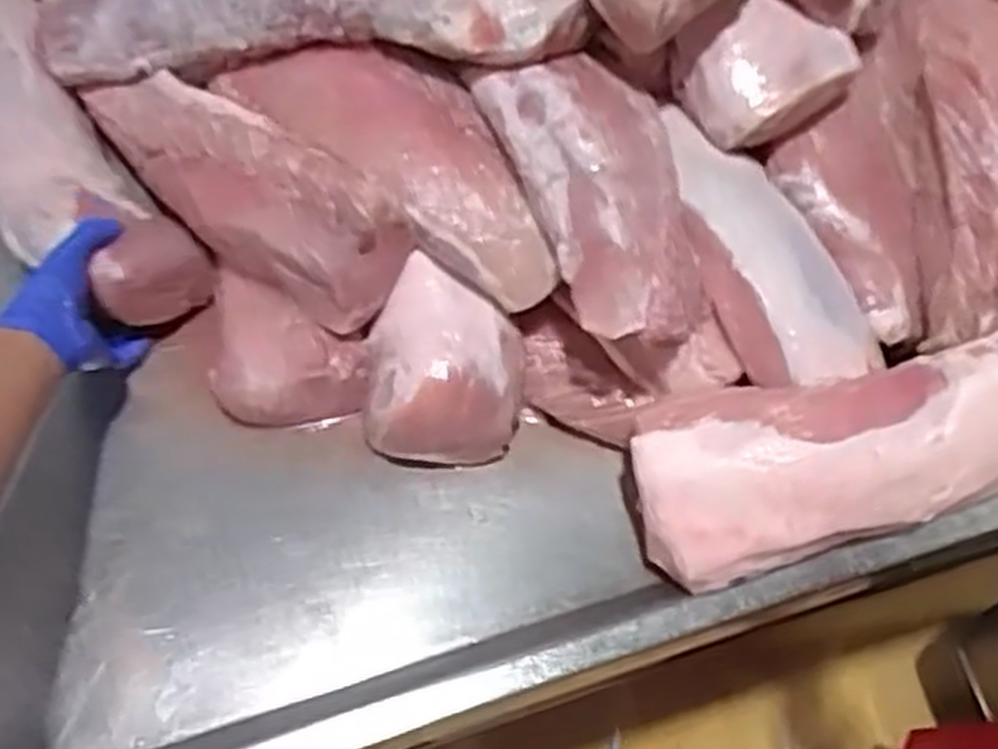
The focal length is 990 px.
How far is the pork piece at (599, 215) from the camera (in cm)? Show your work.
Opposite edges: (545, 62), (678, 341)
Actual size: about 22.6 cm
Size in the image = sqrt((678 - 545)^2 + (341 - 62)^2) = 309 px
Distance = focal length * actual size / size in the image = 990 * 22.6 / 309 = 72.4 cm
